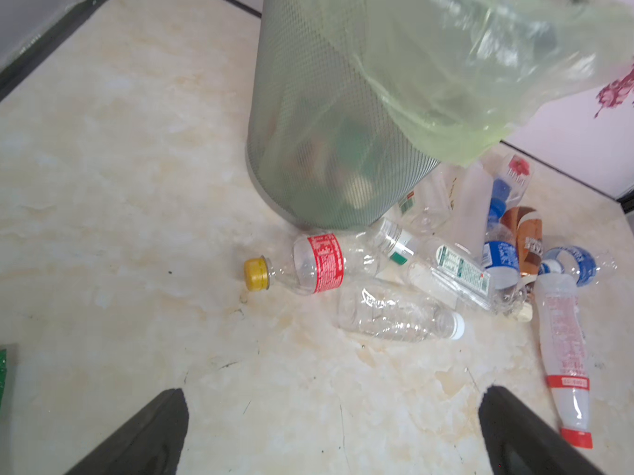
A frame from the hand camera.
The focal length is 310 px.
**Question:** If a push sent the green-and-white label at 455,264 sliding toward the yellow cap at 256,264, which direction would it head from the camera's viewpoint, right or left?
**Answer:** left

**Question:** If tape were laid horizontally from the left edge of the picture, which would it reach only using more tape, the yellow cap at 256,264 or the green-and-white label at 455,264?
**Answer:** the green-and-white label

